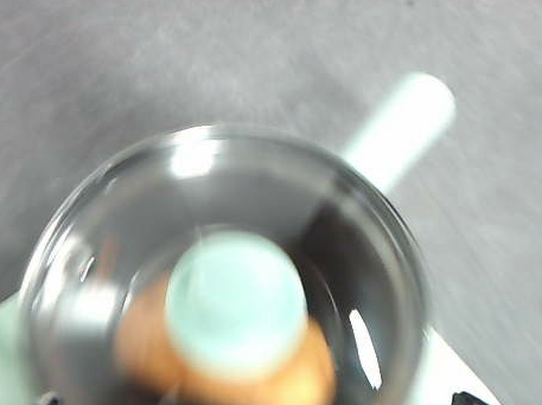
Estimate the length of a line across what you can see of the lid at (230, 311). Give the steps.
Actual size ≈ 15.1 cm
Edge pixels: (34, 355), (419, 269)
Size in the image = √((419 − 34)² + (355 − 269)²) = 394 px
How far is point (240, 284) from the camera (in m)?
0.169
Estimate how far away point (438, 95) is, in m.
0.264
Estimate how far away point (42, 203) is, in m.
0.363
